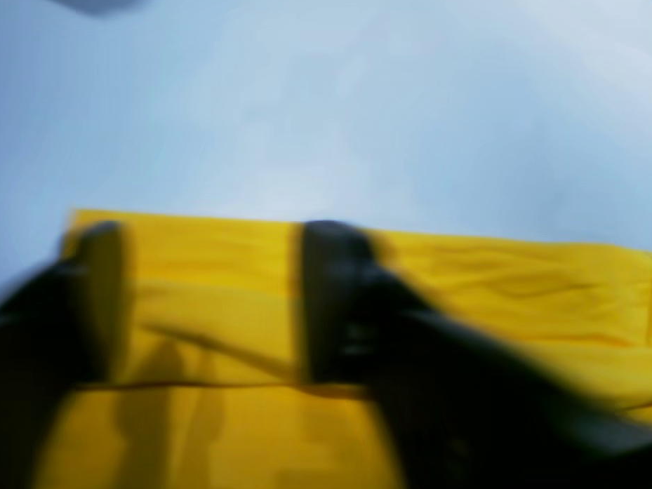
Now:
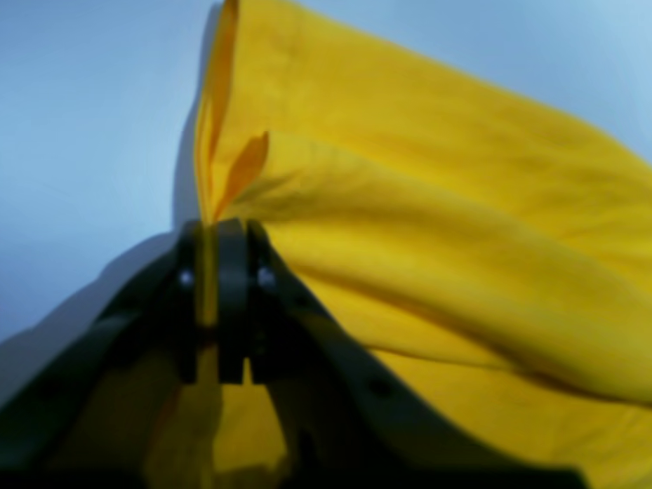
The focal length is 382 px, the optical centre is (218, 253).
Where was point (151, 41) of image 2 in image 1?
[132, 120]
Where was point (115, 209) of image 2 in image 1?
[117, 201]
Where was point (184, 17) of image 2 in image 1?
[148, 106]
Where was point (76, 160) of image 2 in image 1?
[97, 179]
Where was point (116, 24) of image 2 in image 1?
[114, 115]
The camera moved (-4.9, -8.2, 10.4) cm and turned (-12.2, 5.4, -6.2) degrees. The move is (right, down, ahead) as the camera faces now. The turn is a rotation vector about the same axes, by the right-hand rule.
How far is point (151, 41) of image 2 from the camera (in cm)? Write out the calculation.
Same point in image 1: (132, 120)
Lens distortion: small
Corrected for the turn = (132, 120) rotated by (12.2, -5.4, 6.2) degrees = (103, 2)
Disparity in x = 103 - 151 = -48 px
Pixels from centre = 103 - 218 = -115 px
Depth = (focal length × move right - pixels from centre × move ahead) / disparity = (382 × (-4.9) - (-115) × 10.4) / (-48) = (-1871.8 - (-1196)) / (-48) = -675.8 / (-48) = 14.1 cm
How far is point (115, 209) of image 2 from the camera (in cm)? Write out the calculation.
Same point in image 1: (117, 201)
Lens distortion: small
Corrected for the turn = (117, 201) rotated by (12.2, -5.4, 6.2) degrees = (82, 97)
Disparity in y = 97 - 209 = -112 px
Pixels from centre = 97 - 253 = -156 px
Depth = (focal length × move down - pixels from centre × move ahead) / disparity = (382 × (-8.2) - (-156) × 10.4) / (-112) = (-3132.4 - (-1622.4)) / (-112) = -1510 / (-112) = 13.5 cm
